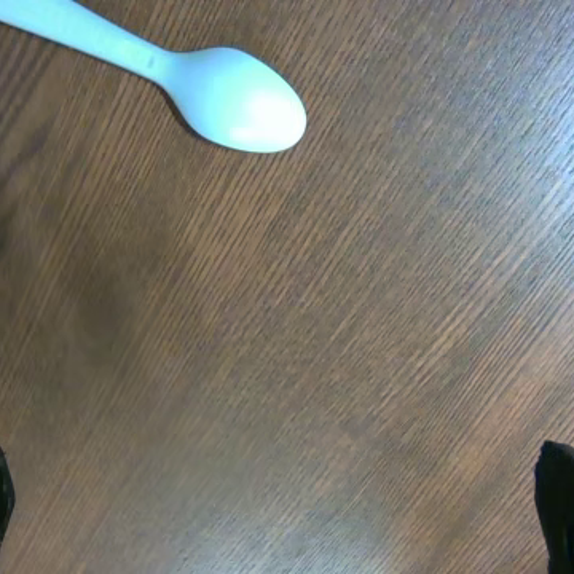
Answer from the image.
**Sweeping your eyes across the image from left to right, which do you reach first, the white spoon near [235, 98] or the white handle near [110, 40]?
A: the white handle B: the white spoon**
A

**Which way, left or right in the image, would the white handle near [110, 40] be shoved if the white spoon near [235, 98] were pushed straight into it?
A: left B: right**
A

